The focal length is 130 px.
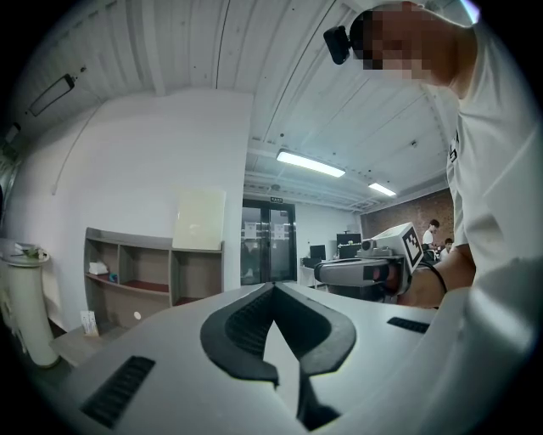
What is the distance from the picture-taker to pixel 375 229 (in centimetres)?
409.9

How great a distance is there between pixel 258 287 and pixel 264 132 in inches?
80.73

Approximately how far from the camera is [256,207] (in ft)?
12.53

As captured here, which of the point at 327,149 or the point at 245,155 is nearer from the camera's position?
the point at 245,155

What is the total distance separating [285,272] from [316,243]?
137.0 centimetres

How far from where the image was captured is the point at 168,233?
2.025 feet

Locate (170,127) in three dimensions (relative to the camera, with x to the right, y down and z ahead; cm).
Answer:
(-82.5, -73.0, 74.6)

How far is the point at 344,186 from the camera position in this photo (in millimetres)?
3157

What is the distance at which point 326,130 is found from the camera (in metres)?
1.58

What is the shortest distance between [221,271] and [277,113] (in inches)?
71.07

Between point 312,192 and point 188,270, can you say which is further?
point 312,192

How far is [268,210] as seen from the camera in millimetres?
3931

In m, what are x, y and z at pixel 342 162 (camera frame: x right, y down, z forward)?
(1.424, -1.098, 2.290)

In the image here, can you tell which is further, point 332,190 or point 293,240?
point 293,240

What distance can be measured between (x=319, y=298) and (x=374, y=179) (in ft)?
12.86

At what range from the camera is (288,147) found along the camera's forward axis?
6.489 feet

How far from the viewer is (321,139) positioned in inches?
69.75

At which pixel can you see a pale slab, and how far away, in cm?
(199, 219), 60.7 cm
